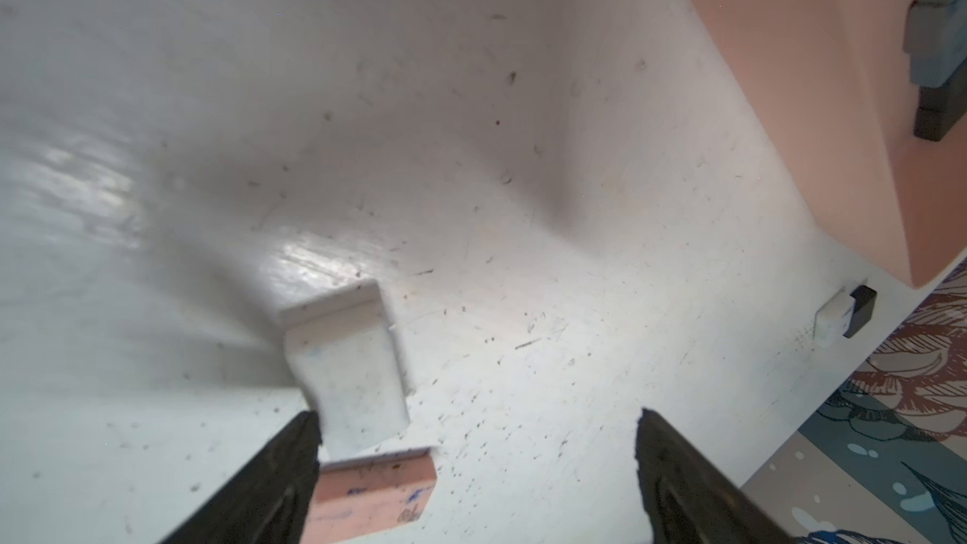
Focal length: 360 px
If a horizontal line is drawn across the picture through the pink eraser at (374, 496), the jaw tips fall above it.
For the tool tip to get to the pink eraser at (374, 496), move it 35mm to the left, 49mm down and 10mm forward.
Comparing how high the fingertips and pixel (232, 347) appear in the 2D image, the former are lower.
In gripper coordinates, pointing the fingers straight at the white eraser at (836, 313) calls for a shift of 259mm to the right and 83mm down.
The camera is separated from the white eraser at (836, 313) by 258mm.
